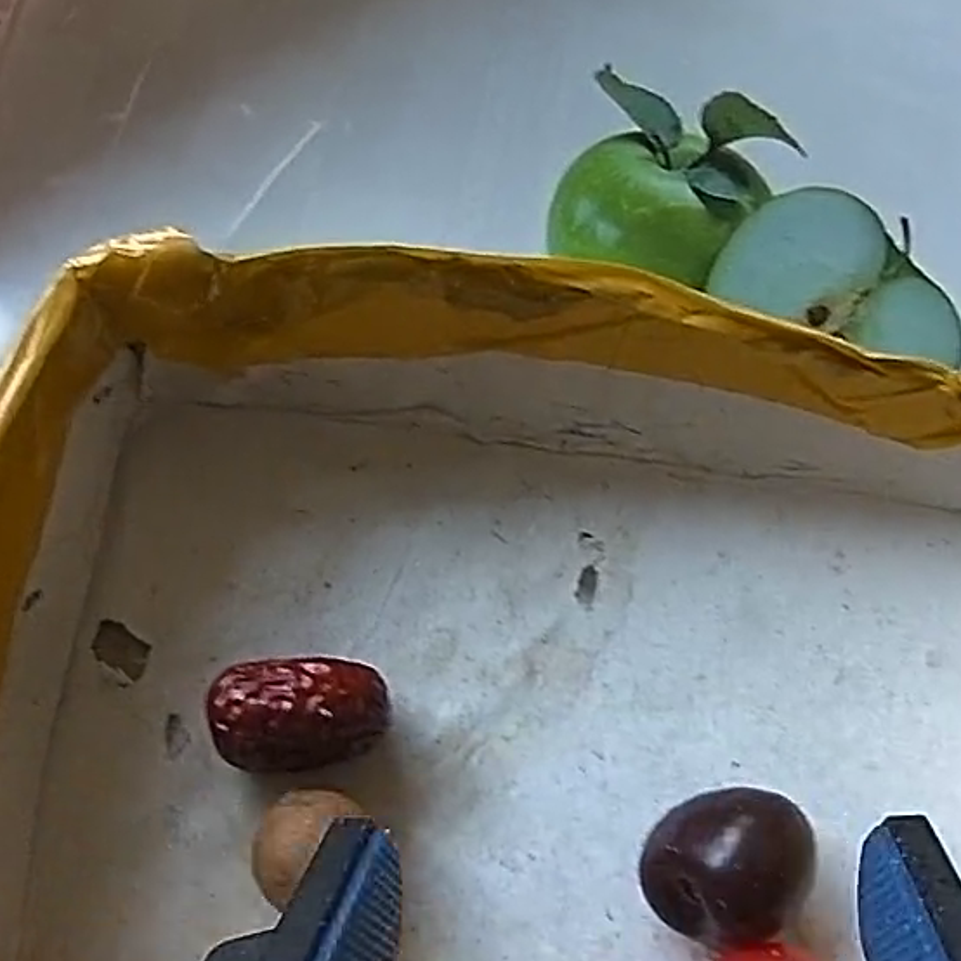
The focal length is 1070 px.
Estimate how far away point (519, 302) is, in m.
0.170
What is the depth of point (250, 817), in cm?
16.8
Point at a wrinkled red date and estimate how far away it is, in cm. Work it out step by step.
Pixel: (280, 715)
Edges: (297, 658), (297, 771)
Apparent span = 771 - 658 = 113 px
Physical span ≈ 1.8 cm
Depth = focal length · physical span / apparent span = 1070 · 1.8 / 113 = 17.0 cm
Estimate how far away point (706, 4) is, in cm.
22.1
